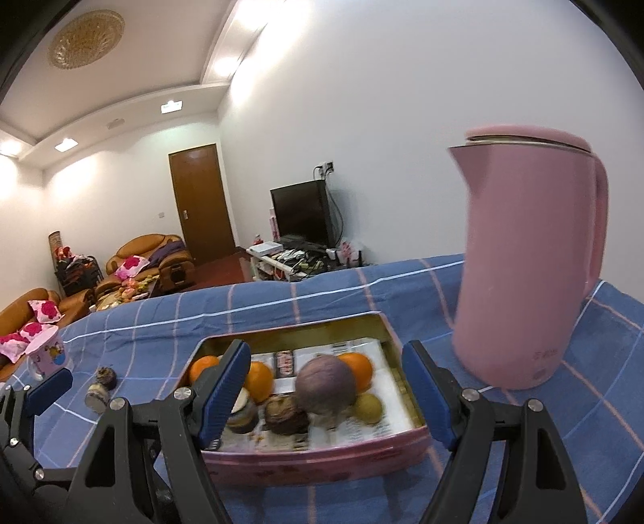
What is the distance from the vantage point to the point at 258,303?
30.8 centimetres

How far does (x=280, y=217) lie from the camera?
2.05m

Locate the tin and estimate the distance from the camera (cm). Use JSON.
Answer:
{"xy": [322, 464], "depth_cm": 11.7}

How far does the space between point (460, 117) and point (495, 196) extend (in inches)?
37.43

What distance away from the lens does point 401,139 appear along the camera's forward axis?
103.7 cm

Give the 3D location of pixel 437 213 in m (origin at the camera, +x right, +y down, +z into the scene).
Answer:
(0.521, -0.299, 1.031)

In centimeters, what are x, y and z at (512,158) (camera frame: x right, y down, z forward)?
(12.1, -7.6, 11.0)

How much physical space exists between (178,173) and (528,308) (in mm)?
4627

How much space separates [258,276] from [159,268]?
151.8 centimetres

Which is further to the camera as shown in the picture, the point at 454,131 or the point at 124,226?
the point at 124,226

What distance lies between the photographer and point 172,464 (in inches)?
1.61

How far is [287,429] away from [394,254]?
127.7 cm

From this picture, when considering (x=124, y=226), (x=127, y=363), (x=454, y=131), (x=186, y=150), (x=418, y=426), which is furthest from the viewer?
(x=186, y=150)

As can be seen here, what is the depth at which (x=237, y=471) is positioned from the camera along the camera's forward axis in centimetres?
11.9

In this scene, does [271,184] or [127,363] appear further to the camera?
[271,184]

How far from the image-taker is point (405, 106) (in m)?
0.93

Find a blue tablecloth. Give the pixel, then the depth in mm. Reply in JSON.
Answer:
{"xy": [322, 306], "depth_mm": 297}

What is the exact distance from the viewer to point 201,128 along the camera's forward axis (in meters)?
3.47

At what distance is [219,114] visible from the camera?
3418 mm
